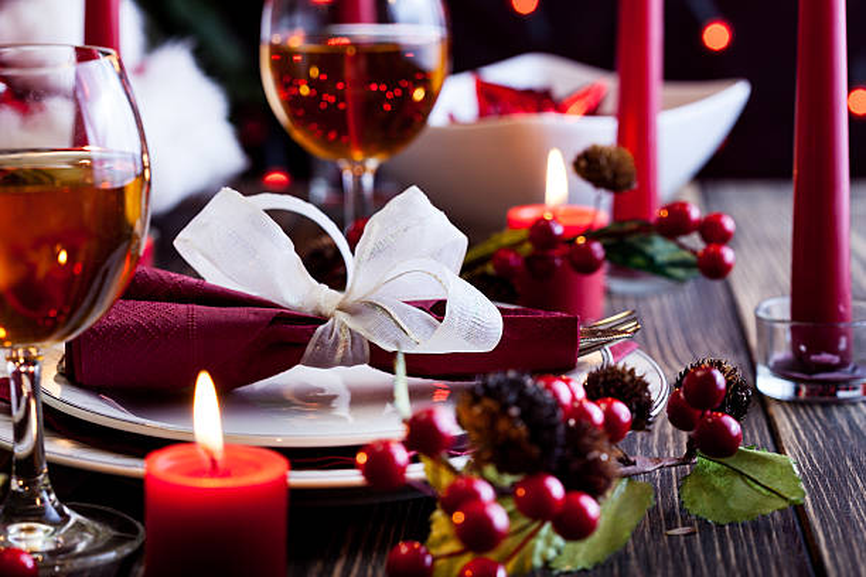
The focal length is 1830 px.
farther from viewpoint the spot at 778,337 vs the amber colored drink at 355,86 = the amber colored drink at 355,86
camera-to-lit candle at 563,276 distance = 82.6 cm
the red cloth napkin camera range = 65.8 cm
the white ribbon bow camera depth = 68.6 cm
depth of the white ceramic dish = 102.0 cm
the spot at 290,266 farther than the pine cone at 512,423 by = 14.4 cm
